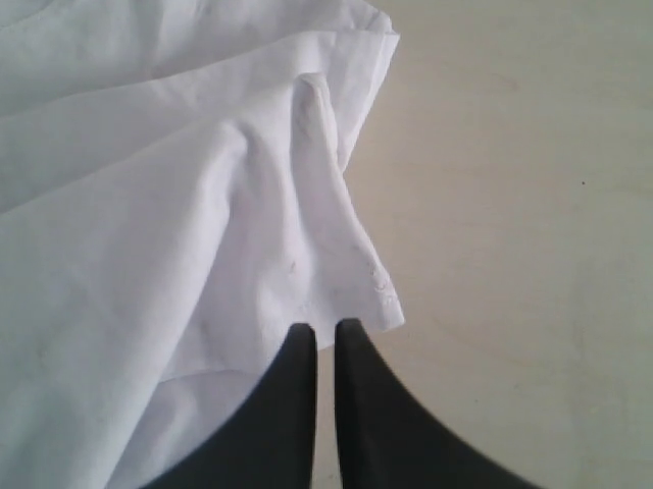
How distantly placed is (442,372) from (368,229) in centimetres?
7.1

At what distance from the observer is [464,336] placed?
226 millimetres

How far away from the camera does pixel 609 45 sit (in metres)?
0.25

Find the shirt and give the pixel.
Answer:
(204, 204)

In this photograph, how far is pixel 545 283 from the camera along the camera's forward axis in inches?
9.09

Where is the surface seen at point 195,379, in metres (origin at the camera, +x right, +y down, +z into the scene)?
(-0.055, 0.066, 0.213)

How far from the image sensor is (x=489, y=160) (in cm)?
23.7

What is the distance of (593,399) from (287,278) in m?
0.15

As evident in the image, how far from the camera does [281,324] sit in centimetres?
21.9

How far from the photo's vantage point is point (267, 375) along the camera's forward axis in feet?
0.30

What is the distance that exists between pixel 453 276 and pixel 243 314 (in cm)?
9.6

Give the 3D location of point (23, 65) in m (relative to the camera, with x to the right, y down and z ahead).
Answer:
(-0.136, -0.071, 0.229)

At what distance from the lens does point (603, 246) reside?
0.23 meters

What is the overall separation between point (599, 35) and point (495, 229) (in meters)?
0.11

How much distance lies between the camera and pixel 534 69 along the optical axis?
0.24 meters
